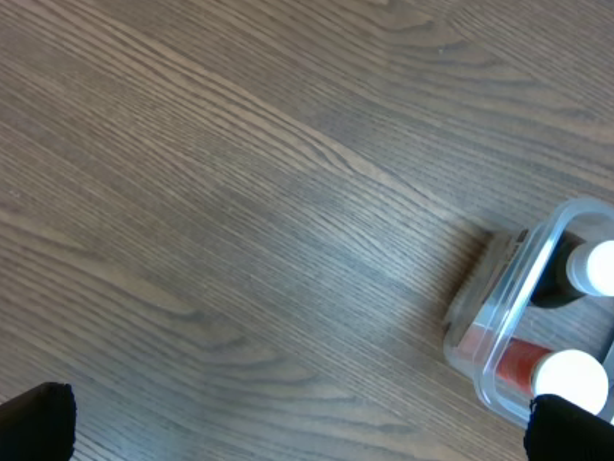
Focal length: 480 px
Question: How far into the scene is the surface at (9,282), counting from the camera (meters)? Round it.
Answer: 0.34 meters

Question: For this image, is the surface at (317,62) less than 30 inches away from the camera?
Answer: Yep

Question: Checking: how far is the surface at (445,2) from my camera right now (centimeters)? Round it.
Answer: 37 centimeters

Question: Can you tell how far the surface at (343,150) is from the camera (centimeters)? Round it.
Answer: 36 centimeters

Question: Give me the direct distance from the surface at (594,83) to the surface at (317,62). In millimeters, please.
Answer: 220 millimeters

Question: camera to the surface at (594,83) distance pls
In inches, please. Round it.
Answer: 15 inches

